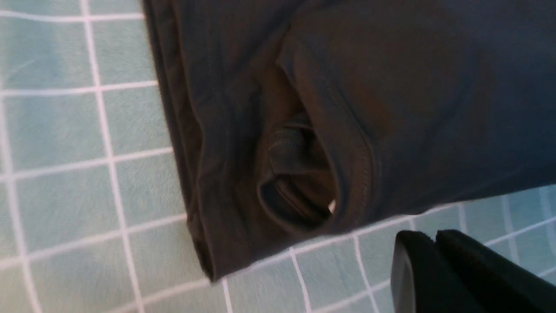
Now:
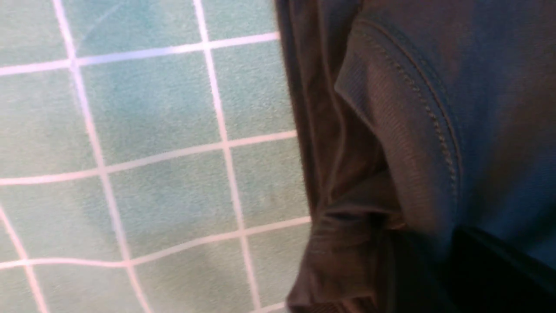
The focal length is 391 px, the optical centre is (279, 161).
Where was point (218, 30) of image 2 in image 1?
[107, 79]
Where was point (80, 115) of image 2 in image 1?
out of view
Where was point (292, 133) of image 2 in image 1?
[164, 149]
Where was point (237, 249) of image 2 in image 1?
[119, 245]
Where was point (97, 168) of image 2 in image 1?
[3, 178]
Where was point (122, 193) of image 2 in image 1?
[22, 198]
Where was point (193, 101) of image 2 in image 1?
[86, 127]
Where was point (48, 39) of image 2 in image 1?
out of view
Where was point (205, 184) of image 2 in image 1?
[94, 191]
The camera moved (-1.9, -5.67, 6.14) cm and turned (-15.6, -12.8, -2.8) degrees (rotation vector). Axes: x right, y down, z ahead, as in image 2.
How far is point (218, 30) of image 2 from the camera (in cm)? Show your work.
In image 1: (107, 79)
Lens distortion: small
Without the rotation = (107, 79) rotated by (15.6, 12.8, 2.8) degrees = (199, -38)
Shift in y = -38 - 30 = -68 px
Pixels from centre = -38 - 161 = -199 px
Depth = (focal length · move down - pixels from centre · move ahead) / shift = (391 · (-5.67) - (-199) · 6.14) / (-68) = (-2216.97 - (-1221.86)) / (-68) = -995.11 / (-68) = 14.6 cm
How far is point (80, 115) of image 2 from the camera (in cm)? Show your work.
In image 1: out of view, so can't triangulate
Depth by eye ≈ 14.8 cm
